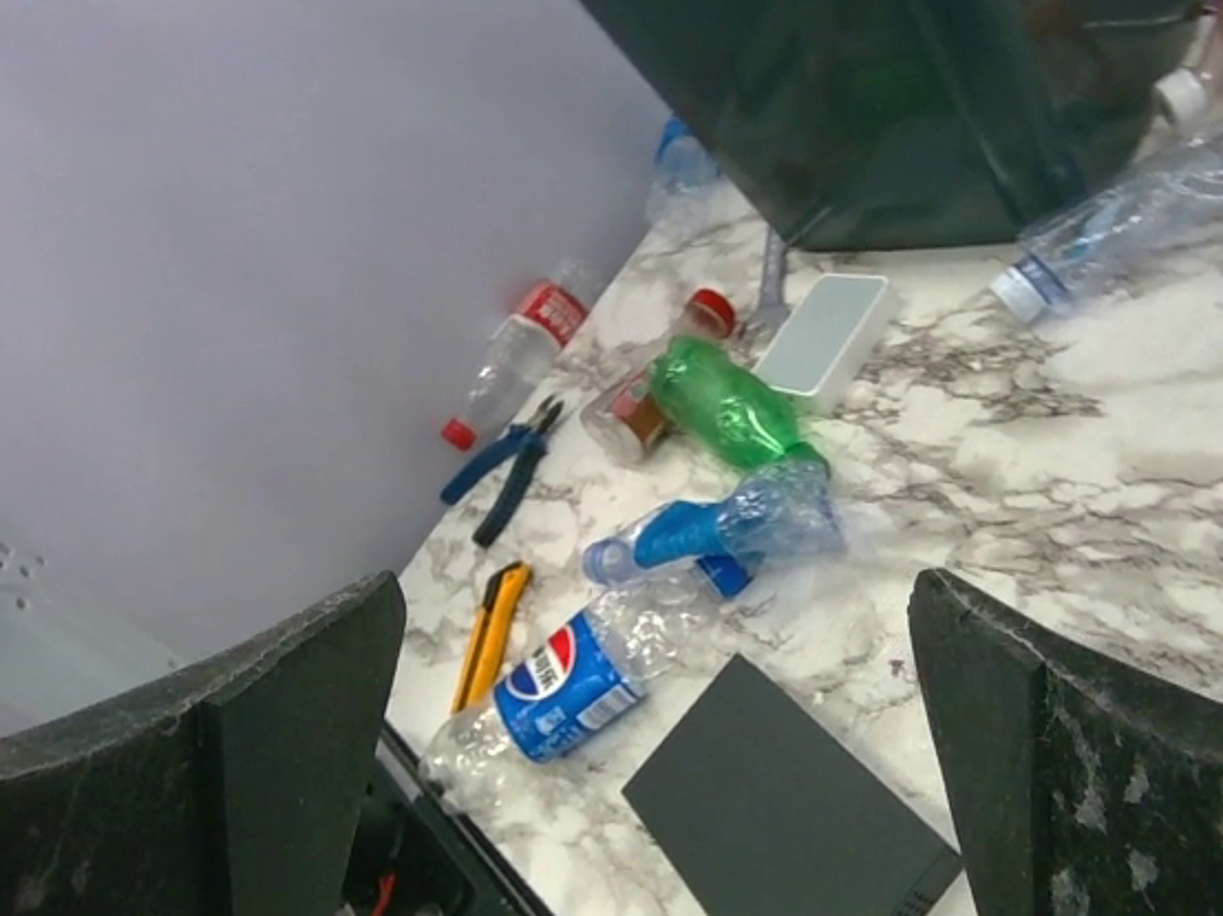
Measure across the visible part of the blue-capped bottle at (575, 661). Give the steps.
True span: about 6.5 cm
Edge pixels: (552, 633), (620, 714)
Apparent span = sqrt((620 - 552)^2 + (714 - 633)^2) = 106 px
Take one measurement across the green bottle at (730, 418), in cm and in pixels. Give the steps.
True span: about 5.5 cm
Edge pixels: (709, 447), (759, 380)
Apparent span = sqrt((759 - 709)^2 + (447 - 380)^2) = 84 px
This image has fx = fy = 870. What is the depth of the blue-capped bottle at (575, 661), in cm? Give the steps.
Distance from the camera = focal length * true span / apparent span = 870 * 6.5 / 106 = 53.3 cm
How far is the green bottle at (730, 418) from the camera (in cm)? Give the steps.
Distance from the camera = focal length * true span / apparent span = 870 * 5.5 / 84 = 57.0 cm
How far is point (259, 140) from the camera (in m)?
0.711
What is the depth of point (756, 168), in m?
0.621
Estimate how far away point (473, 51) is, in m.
0.802
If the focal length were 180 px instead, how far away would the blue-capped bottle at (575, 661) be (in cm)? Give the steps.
Distance from the camera = focal length * true span / apparent span = 180 * 6.5 / 106 = 11.0 cm
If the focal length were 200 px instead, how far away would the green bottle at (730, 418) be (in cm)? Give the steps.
Distance from the camera = focal length * true span / apparent span = 200 * 5.5 / 84 = 13.1 cm
